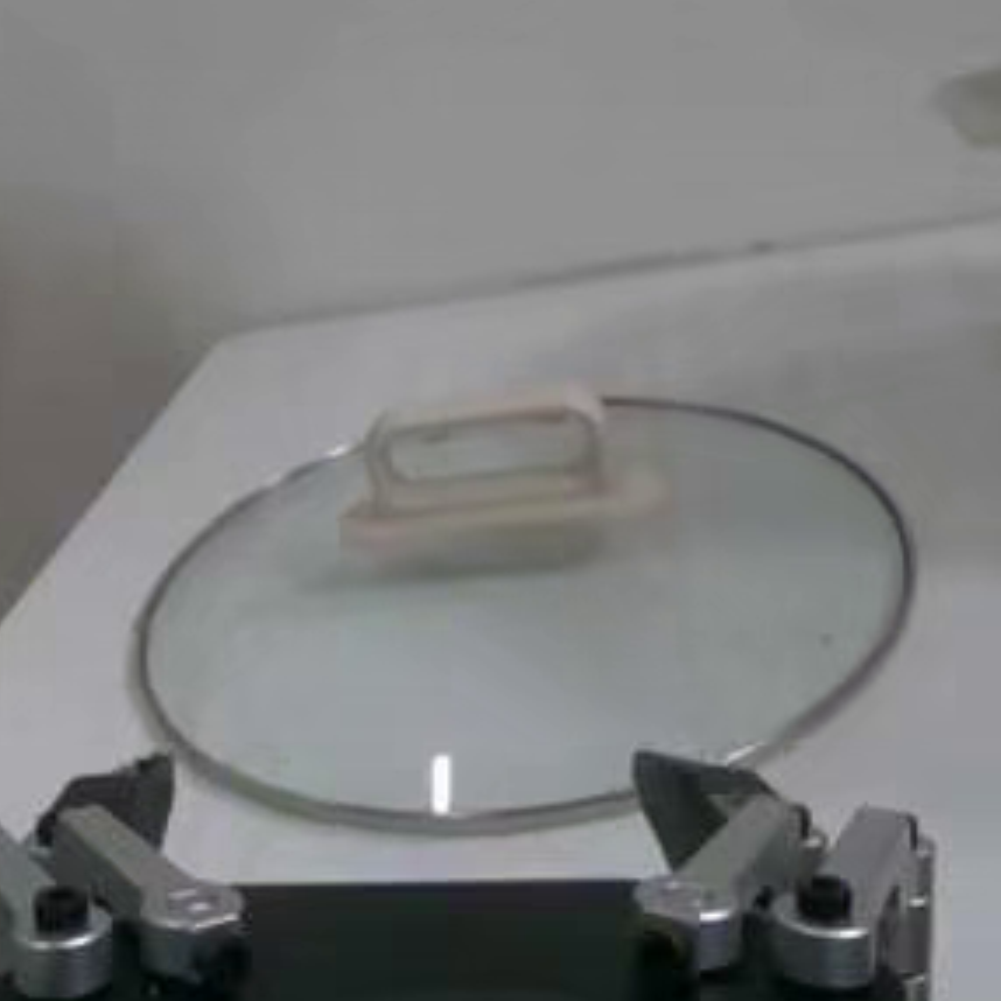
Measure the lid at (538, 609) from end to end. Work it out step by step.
True size ≈ 27.3 cm
Endpoints: (139, 667), (912, 556)
Size in the image = √((912 - 139)² + (667 - 556)²) = 781 px
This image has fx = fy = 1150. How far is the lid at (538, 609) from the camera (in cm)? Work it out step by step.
Distance from the camera = focal length · true size / size in the image = 1150 · 27.3 / 781 = 40.2 cm
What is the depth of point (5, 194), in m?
0.777
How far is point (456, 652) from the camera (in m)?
0.392
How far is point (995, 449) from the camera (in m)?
0.444
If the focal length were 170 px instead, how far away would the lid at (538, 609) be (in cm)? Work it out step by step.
Distance from the camera = focal length · true size / size in the image = 170 · 27.3 / 781 = 5.9 cm
